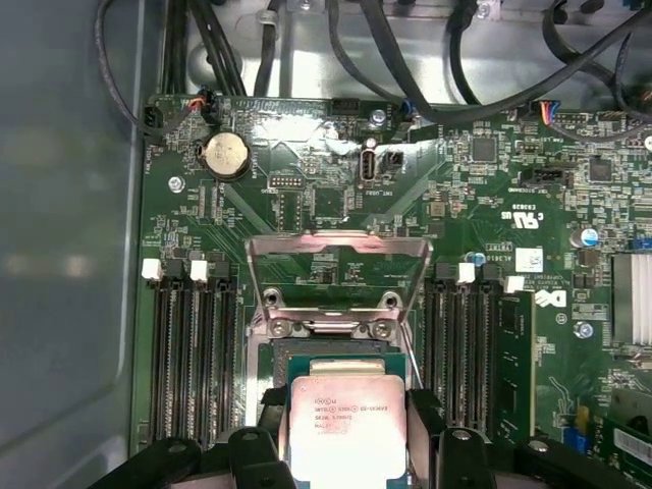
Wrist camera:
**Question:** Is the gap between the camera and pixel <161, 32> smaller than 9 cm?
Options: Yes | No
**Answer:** No

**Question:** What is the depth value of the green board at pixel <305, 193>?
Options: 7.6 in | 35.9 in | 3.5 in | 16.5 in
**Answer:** 7.6 in

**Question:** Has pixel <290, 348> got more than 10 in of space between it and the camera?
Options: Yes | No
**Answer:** No

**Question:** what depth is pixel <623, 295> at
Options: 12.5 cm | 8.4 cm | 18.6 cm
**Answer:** 18.6 cm

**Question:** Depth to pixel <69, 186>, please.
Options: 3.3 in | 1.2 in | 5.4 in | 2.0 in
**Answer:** 5.4 in

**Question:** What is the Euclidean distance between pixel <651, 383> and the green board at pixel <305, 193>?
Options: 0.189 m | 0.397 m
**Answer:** 0.189 m

